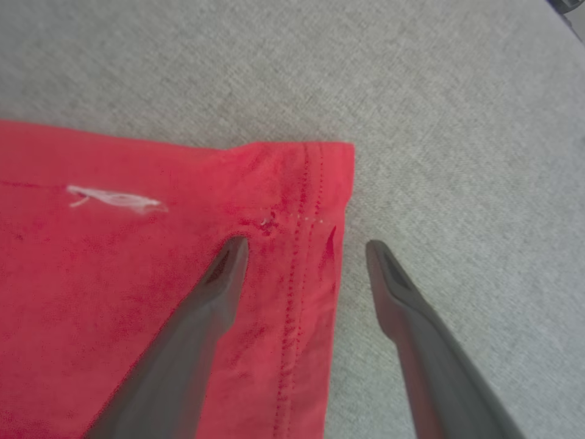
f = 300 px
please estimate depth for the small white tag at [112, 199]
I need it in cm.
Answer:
9 cm
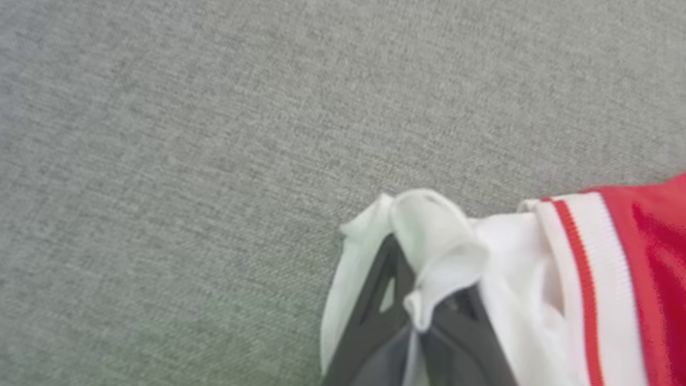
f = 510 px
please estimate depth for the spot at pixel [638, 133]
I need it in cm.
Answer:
15 cm
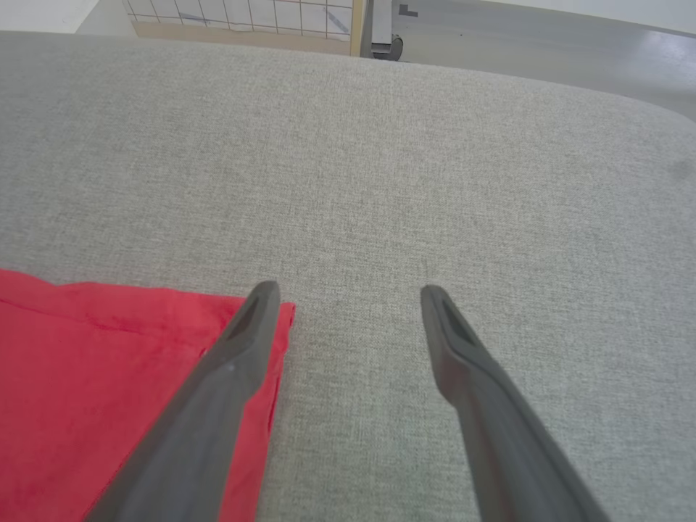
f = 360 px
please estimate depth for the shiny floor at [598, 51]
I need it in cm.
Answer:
84 cm
